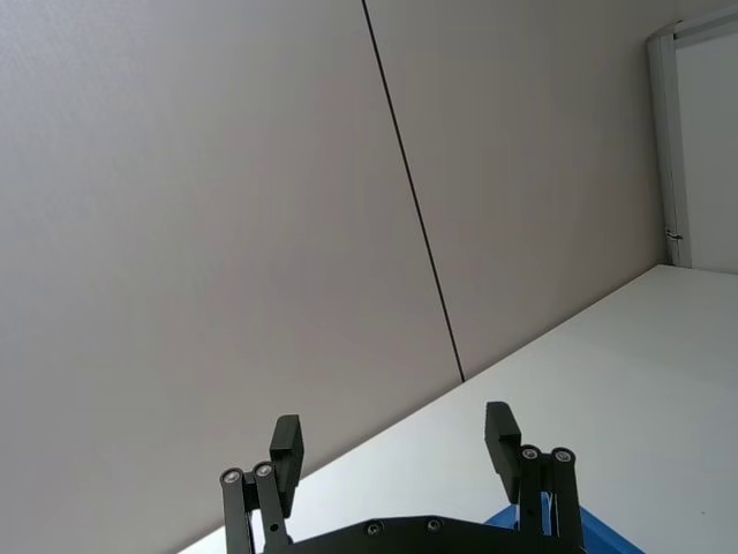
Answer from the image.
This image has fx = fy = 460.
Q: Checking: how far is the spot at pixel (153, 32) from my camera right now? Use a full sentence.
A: The distance between the lens and the spot at pixel (153, 32) is 16 inches.
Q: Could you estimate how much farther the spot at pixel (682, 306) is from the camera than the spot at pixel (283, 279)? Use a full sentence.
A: The difference in camera distance, the spot at pixel (682, 306) minus the spot at pixel (283, 279), is 5 inches.
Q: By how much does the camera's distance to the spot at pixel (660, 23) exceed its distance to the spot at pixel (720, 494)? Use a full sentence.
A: The difference in camera distance, the spot at pixel (660, 23) minus the spot at pixel (720, 494), is 12 inches.
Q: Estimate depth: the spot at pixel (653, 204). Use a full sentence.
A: The spot at pixel (653, 204) is at a depth of 29 inches.
